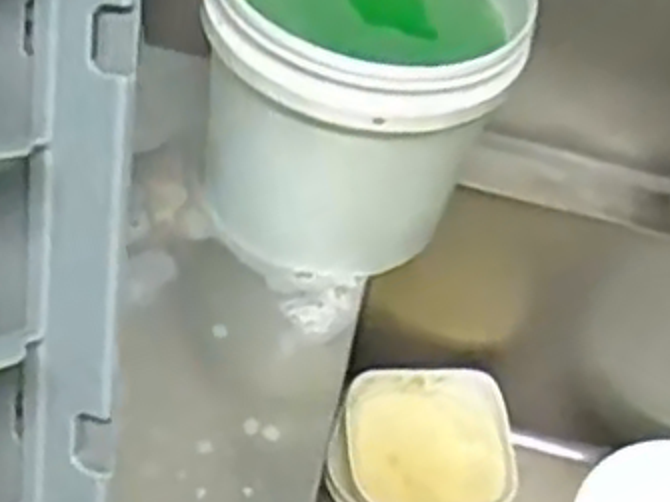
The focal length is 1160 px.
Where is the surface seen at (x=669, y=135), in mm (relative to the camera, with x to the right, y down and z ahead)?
(296, -102, 1070)

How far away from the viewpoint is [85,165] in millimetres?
516

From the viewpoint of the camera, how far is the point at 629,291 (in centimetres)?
106.5

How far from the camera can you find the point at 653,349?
1.100 meters

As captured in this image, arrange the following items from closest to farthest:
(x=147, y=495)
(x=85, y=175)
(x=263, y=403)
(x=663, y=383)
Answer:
(x=85, y=175) → (x=147, y=495) → (x=263, y=403) → (x=663, y=383)

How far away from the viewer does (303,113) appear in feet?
2.512

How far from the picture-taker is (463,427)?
109.8 centimetres

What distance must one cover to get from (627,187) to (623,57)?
114 mm

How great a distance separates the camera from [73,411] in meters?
0.545

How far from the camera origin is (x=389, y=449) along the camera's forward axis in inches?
42.39

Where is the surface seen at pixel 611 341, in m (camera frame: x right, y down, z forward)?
(0.260, 0.086, 1.119)

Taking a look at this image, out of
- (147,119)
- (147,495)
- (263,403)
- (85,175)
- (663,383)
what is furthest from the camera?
(663,383)

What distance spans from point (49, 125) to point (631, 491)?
0.757 m

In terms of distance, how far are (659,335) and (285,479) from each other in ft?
1.543

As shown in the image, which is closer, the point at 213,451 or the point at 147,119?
the point at 213,451

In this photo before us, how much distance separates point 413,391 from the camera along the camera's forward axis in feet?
3.656

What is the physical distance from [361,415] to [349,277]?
0.243 m

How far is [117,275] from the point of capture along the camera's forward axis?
521 millimetres

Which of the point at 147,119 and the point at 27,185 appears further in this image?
the point at 147,119

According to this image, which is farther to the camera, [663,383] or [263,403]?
[663,383]

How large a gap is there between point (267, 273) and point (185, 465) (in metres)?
0.183

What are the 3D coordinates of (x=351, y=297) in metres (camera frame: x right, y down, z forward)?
(0.012, 0.035, 0.872)

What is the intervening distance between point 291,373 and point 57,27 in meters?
0.366
